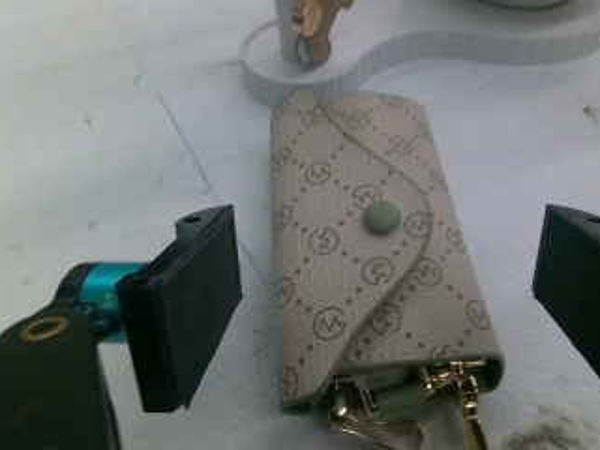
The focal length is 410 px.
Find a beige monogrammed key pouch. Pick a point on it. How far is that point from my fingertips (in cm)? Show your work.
Where the fingertips would meet: at (385, 252), depth ~ 11.4 cm
Beige monogrammed key pouch: at (385, 323), depth ~ 10.5 cm
Ahead = object depth - fingertip depth = 10.5 - 11.4 = -0.9 cm
Right of the fingertips ~ -0.1 cm
Down from the fingertips ~ 1.8 cm
Distance = sqrt(ahead**2 + right**2 + down**2) = sqrt((-0.9)**2 + (-0.1)**2 + 1.8**2) = 2.0 cm
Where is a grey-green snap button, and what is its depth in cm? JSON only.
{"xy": [381, 212], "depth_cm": 11.4}
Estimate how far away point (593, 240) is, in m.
0.082
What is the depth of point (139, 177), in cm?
16.3
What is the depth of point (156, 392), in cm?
7.0
